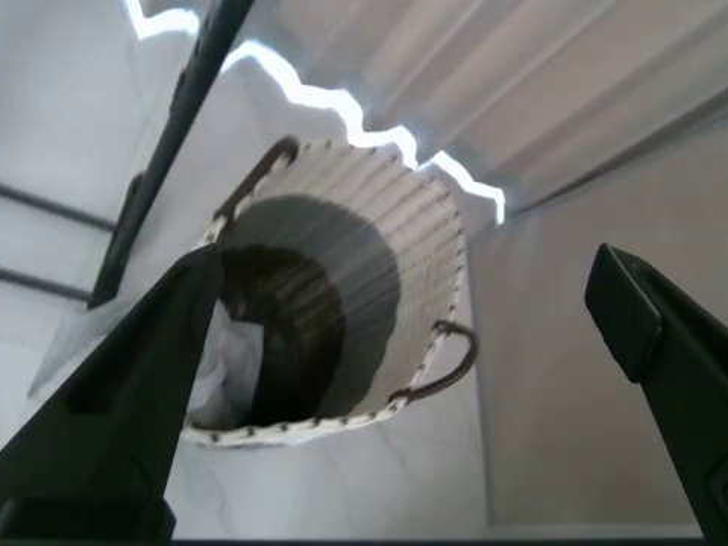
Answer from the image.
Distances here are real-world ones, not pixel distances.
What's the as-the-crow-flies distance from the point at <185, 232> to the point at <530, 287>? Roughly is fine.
844 millimetres.
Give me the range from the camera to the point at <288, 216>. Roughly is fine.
806 millimetres.
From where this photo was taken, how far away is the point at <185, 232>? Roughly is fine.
979 millimetres.
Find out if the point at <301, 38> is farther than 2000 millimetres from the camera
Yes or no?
No.
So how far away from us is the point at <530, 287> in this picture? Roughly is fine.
1266 millimetres.
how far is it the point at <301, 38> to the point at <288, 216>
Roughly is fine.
623 millimetres.
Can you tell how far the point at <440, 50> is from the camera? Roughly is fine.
1154 millimetres.
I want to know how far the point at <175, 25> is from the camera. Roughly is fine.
1134 millimetres.
